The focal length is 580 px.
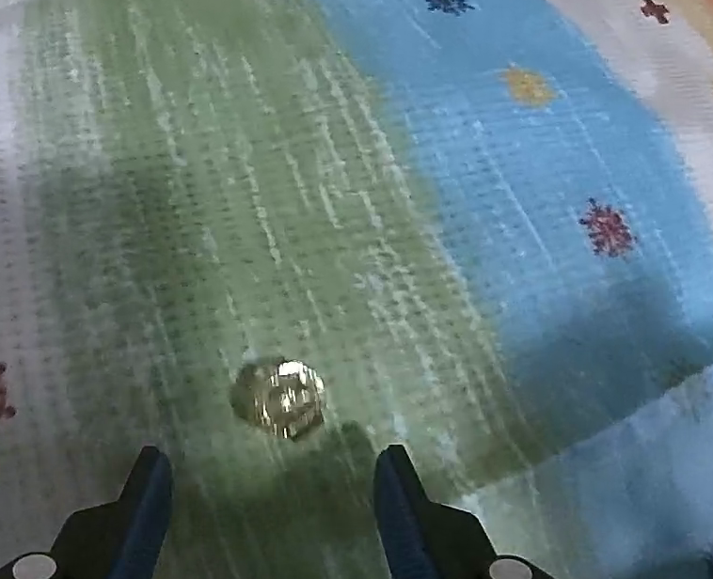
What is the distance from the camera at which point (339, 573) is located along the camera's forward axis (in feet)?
0.379

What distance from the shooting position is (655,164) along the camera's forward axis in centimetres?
20.2

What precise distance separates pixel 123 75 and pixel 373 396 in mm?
123

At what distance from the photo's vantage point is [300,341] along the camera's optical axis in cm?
13.7

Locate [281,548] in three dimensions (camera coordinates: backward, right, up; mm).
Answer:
(-115, -15, -56)

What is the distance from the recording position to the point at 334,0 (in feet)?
0.665

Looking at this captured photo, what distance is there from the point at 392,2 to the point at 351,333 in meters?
0.144

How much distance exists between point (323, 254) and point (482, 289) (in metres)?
0.045

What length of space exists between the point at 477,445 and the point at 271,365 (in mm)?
54

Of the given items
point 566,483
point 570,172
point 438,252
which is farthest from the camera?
point 570,172

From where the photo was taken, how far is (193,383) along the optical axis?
0.126 meters

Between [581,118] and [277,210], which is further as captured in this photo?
[581,118]

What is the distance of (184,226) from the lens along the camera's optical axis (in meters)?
0.144

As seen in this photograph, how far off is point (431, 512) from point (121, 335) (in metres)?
0.080

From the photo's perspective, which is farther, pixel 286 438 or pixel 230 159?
pixel 230 159

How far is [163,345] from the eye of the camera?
128 mm

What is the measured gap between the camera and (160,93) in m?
0.162

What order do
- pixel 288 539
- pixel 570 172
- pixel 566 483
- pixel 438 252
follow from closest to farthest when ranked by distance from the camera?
pixel 288 539 < pixel 566 483 < pixel 438 252 < pixel 570 172

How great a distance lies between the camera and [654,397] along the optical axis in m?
0.156

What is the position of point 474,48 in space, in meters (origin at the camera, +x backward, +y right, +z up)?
(-0.207, 0.048, 0.092)

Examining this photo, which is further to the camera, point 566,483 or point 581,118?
point 581,118

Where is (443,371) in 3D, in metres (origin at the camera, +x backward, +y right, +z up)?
(-0.143, 0.022, -0.020)

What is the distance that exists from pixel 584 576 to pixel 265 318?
0.347ft
